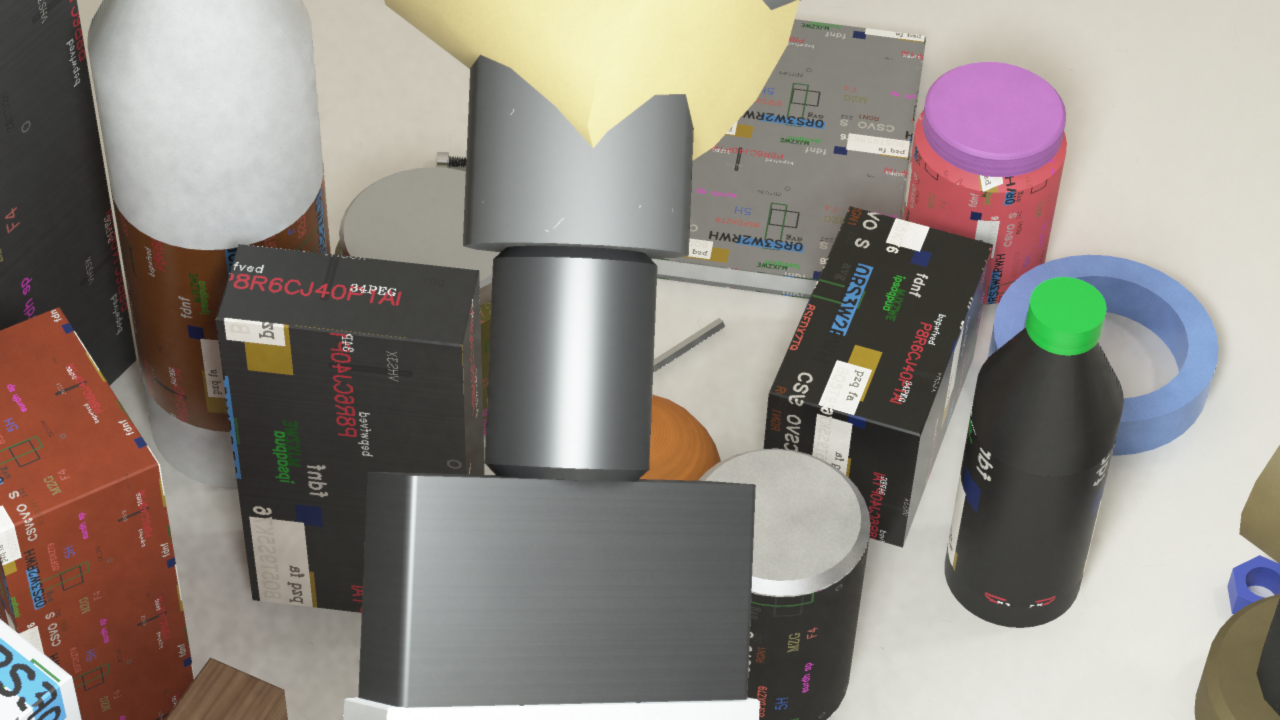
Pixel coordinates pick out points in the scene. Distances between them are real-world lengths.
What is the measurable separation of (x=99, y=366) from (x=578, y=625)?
0.621m

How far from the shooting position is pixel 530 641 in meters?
0.690

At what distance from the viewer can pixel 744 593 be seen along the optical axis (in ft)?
2.374

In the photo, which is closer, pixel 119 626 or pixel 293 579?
pixel 119 626

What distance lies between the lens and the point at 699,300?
1.331m

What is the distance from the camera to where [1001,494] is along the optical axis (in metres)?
1.148

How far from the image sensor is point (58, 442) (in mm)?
1055

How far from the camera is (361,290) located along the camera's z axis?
108.3 centimetres

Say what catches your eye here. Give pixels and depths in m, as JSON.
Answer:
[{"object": "nut", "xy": [1252, 576], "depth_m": 1.221}, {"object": "bottle", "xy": [1035, 462], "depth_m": 1.126}]

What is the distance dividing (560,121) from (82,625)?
1.581 feet

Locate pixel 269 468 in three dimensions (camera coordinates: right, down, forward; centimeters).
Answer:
(-15.1, 4.4, 113.7)

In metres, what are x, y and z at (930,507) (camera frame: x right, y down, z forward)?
(0.130, 0.066, 1.252)

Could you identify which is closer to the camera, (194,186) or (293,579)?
(194,186)

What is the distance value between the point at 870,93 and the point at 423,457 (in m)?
0.394

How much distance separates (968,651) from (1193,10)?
0.443 metres

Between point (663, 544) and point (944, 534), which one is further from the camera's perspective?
point (944, 534)

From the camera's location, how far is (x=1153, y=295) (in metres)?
1.311

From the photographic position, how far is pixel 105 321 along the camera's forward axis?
1.258m
